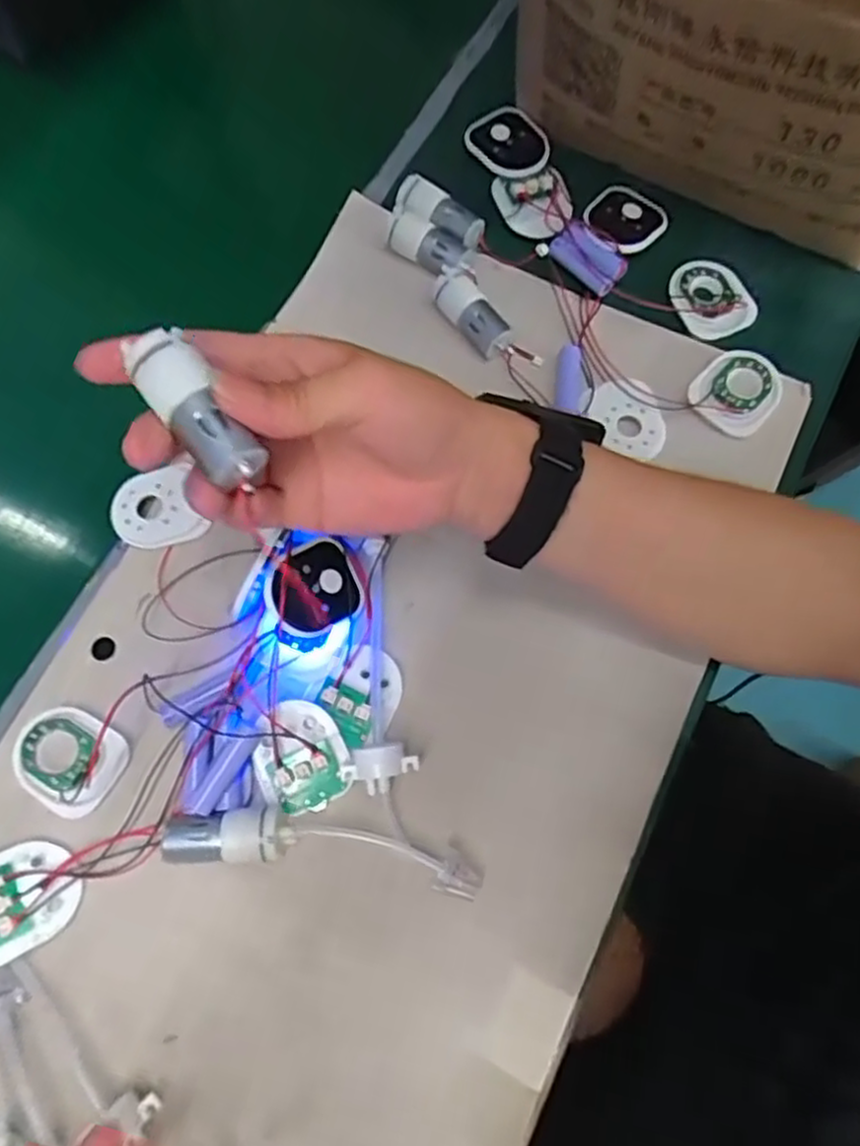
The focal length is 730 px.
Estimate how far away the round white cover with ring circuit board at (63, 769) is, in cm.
38.8
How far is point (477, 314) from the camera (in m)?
0.44
